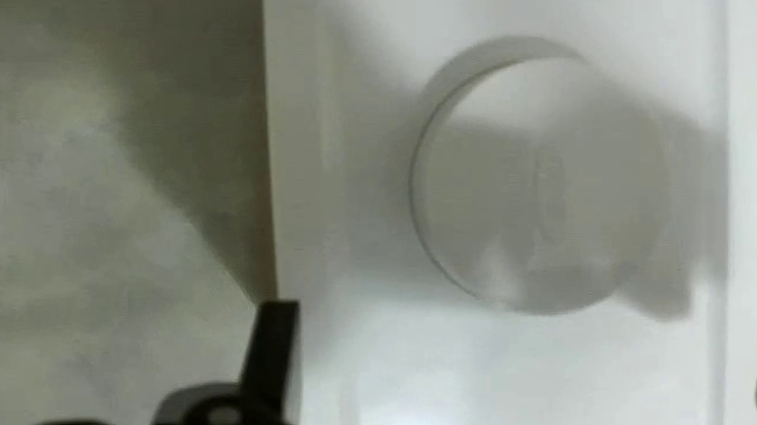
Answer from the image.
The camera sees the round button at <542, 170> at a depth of 17.0cm.
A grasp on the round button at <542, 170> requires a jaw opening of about 5.2cm.
